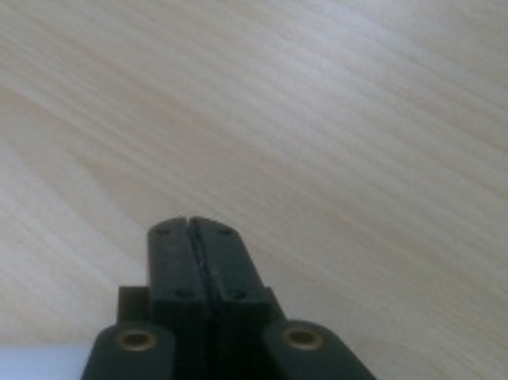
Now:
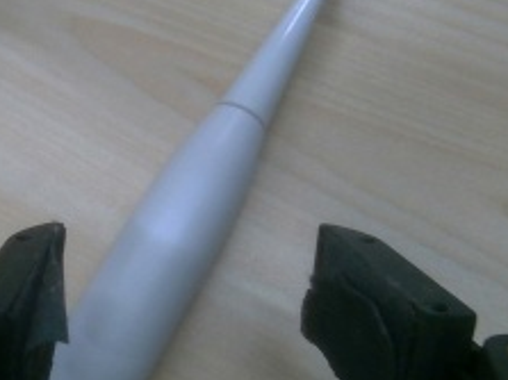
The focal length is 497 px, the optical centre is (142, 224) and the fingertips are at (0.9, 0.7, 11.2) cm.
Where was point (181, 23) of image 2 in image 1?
[82, 106]
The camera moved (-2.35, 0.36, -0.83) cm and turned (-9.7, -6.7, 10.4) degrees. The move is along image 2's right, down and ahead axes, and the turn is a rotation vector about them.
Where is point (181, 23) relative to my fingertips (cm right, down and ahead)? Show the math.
In image 1: (82, 106)
Lens distortion: small
Without the rotation = (82, 106) rotated by (9.7, 6.7, -10.4) degrees = (110, 23)
Parallax in x = 110 - 181 = -71 px
Pixels from centre = 110 - 142 = -32 px
Depth = (focal length * move right - pixels from centre * move ahead) / parallax = (497 * (-2.35) - (-32) * (-0.83)) / (-71) = (-1167.95 - 26.56) / (-71) = -1194.51 / (-71) = 16.8 cm
Right of the camera = (x - centre x) * depth / focal length = (181 - 142) * 16.8 / 497 = 1.3 cm
Down from the camera = (y - centre y) * depth / focal length = (23 - 224) * 16.8 / 497 = -6.8 cm
Offset = (right, down, depth) - fingertips = (1.3, -6.8, 16.8) - (0.9, 0.7, 11.2) = (0.4, -7.5, 5.6) cm
Between the fingers? no
